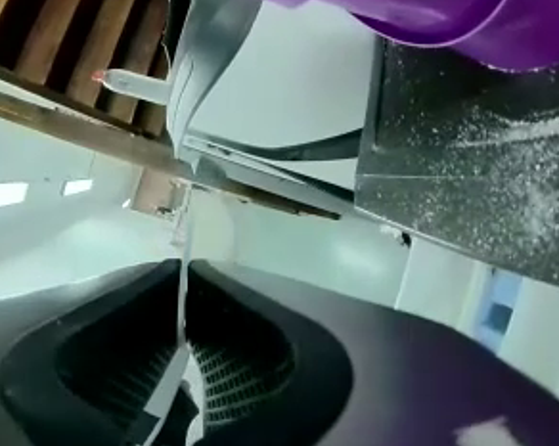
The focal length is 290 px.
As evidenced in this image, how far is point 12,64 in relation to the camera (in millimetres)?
666

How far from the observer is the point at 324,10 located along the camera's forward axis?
14.47 inches

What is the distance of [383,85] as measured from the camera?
24.9 centimetres

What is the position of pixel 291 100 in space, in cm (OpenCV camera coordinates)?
(2.6, -18.8, 43.7)

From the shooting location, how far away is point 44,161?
2654 millimetres

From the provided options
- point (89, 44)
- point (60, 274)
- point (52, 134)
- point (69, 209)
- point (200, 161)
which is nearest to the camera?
point (200, 161)

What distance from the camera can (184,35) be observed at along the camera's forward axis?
383mm

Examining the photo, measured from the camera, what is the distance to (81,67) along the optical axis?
0.944m

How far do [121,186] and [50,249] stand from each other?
2040mm

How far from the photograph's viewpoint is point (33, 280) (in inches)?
80.96

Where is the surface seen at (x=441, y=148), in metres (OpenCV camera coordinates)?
(0.109, -0.042, 0.190)

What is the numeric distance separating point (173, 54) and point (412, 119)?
505 millimetres

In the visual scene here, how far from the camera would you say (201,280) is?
0.337 ft

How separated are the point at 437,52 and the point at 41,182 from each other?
3.923 m

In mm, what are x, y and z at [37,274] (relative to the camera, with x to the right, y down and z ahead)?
(-2105, 643, 2151)

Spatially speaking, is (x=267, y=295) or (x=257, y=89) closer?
(x=267, y=295)

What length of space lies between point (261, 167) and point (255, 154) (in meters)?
0.068

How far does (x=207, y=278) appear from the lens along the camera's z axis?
100 mm

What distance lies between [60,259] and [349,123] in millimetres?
3183

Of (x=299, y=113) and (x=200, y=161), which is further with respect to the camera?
(x=200, y=161)

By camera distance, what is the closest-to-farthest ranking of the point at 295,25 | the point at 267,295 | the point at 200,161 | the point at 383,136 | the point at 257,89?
the point at 267,295 < the point at 383,136 < the point at 295,25 < the point at 257,89 < the point at 200,161

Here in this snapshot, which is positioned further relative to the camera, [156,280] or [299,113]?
[299,113]

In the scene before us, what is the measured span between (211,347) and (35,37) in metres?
1.275
